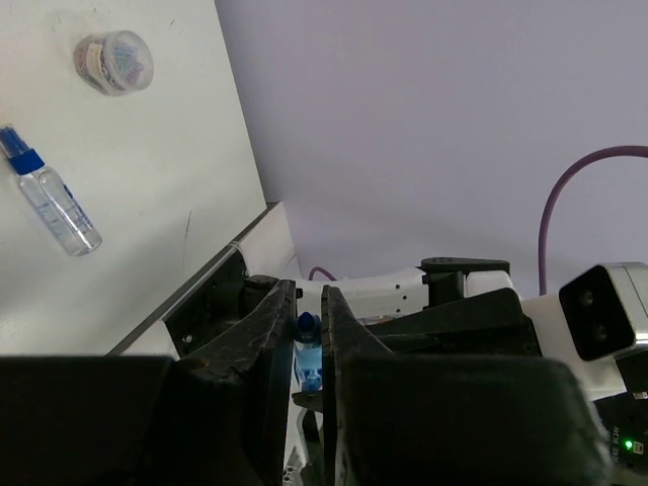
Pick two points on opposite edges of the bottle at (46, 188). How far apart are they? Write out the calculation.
Real size ≈ 3.2 cm
Opposite edges: (30, 200), (60, 179)
Apparent size = √((60 − 30)² + (200 − 179)²) = 37 px
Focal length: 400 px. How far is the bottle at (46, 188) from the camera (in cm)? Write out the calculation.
Depth = focal length × real size ÷ apparent size = 400 × 3.2 ÷ 37 = 34.6 cm
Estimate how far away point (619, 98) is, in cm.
57.0
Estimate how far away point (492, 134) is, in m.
0.646
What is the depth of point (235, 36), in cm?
69.5
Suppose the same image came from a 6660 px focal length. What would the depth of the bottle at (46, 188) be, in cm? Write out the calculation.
Depth = focal length × real size ÷ apparent size = 6660 × 3.2 ÷ 37 = 576.0 cm
